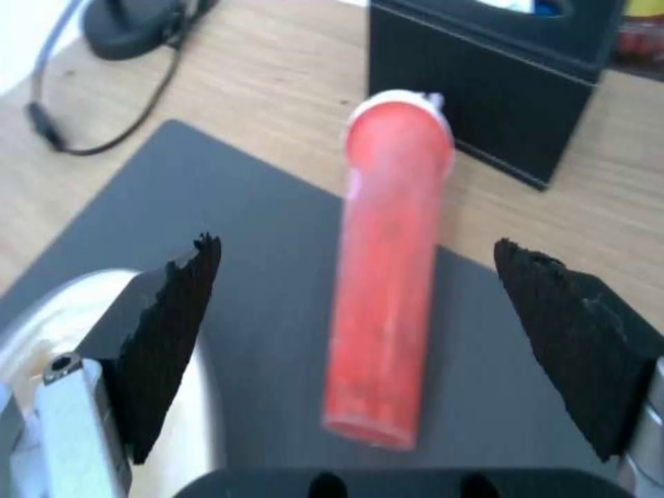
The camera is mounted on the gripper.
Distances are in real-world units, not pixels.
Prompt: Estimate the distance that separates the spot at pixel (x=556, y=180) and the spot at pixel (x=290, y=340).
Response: Estimated: 27.7 centimeters.

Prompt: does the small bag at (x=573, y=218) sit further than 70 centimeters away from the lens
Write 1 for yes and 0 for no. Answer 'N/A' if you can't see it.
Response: N/A

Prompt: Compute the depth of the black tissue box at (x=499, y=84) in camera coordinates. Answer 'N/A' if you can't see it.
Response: About 28.8 centimeters.

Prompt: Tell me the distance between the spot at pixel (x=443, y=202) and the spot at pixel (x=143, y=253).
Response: Roughly 28.0 centimeters.

